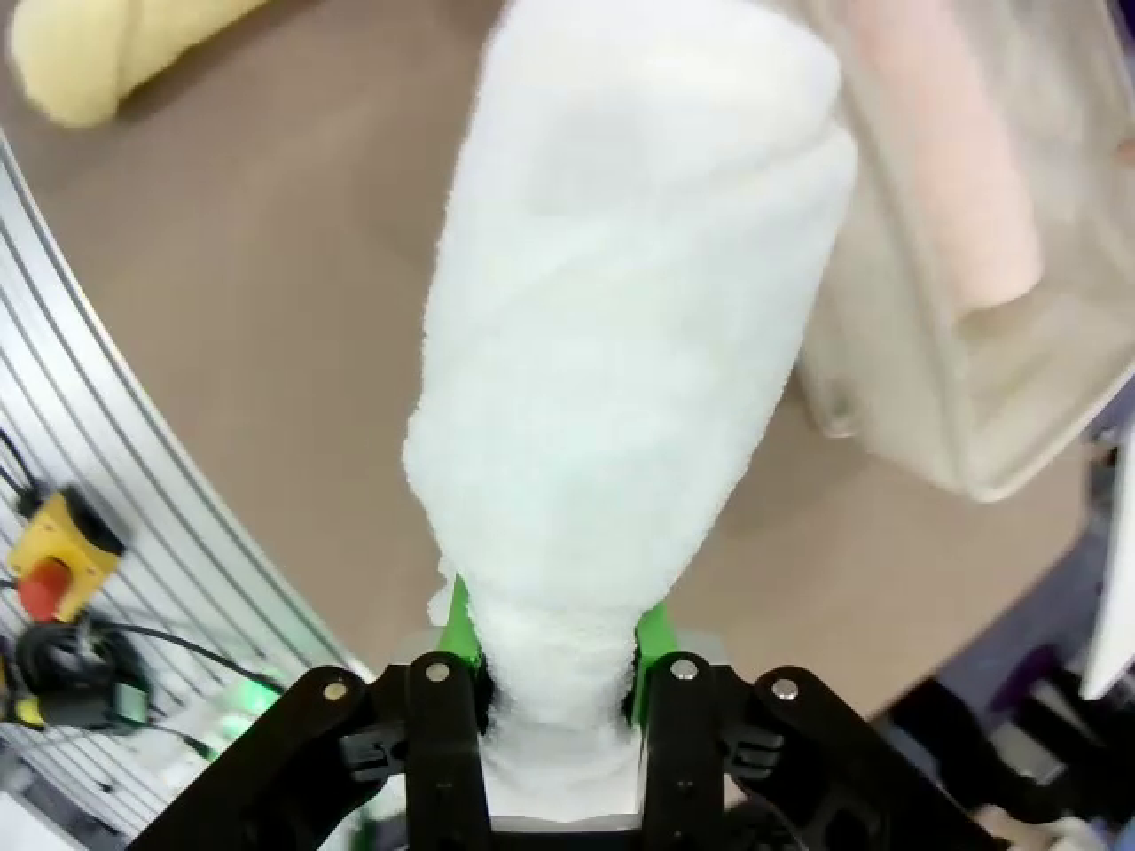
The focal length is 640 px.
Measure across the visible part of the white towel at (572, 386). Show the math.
True size ≈ 6.6 cm
Edge pixels: (423, 350), (762, 433)
Apparent size = √((762 - 423)² + (433 - 350)²) = 349 px
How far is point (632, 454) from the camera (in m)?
0.107
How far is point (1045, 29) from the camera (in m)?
0.246
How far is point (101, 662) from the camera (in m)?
0.445
